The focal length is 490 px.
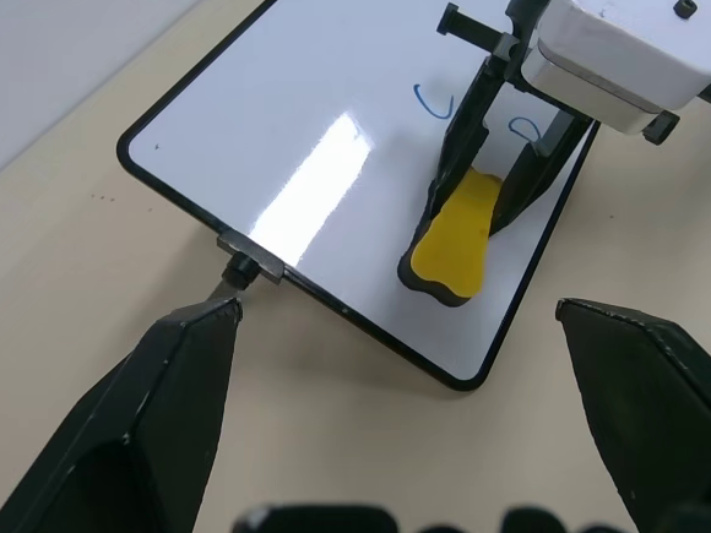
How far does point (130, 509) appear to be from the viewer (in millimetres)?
61

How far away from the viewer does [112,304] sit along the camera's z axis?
0.270 meters

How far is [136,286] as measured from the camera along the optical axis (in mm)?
273

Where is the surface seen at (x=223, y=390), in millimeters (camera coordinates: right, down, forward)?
(-25, 23, 90)

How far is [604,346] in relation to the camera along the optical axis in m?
0.085

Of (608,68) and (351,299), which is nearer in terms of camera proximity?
(608,68)

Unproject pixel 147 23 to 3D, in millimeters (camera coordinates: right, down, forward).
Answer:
(-155, -182, 361)

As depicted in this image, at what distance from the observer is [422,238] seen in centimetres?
20.6

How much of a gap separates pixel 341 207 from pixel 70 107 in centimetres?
23.8

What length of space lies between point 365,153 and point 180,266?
4.97 inches

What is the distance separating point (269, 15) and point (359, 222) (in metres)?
0.118

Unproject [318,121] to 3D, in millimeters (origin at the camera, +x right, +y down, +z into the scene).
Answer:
(-17, -67, 225)

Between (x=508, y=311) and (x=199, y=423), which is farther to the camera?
(x=508, y=311)

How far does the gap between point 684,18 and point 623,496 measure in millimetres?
119

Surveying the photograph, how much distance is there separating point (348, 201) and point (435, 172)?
0.149 ft

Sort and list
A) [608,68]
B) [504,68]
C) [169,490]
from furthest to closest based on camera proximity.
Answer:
[504,68] → [608,68] → [169,490]

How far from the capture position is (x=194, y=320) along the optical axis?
0.078 metres

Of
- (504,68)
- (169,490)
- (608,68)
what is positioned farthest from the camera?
(504,68)

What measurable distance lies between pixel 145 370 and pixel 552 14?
0.126 m

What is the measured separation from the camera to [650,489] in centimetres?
6.9

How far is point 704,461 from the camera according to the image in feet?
0.200

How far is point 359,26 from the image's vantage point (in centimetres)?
24.9

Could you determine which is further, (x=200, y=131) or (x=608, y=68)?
(x=200, y=131)
